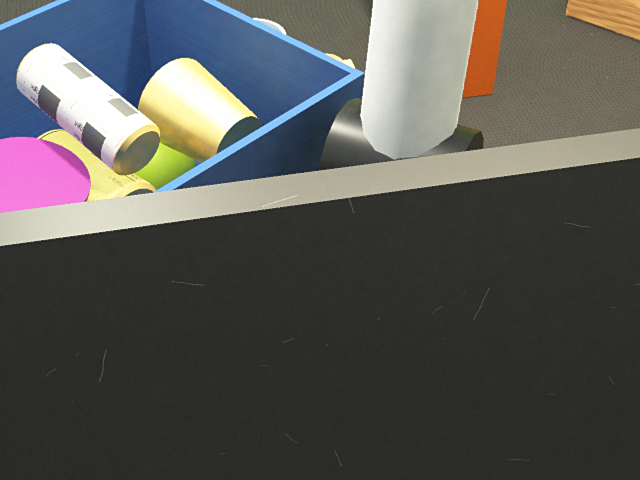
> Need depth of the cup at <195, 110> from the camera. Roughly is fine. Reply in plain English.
Looks like 35 inches.
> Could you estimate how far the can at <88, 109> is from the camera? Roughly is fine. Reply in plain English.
The can at <88, 109> sits about 33 inches away.
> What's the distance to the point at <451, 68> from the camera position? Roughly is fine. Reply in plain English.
That's 29 inches.
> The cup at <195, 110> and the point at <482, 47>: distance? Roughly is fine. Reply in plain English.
Roughly 65 inches in a straight line.
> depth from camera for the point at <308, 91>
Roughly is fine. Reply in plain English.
Its depth is about 37 inches.
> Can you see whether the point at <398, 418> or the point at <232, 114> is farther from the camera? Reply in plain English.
It would be the point at <232, 114>.
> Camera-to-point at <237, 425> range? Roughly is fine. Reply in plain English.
The camera is 19 inches from the point at <237, 425>.
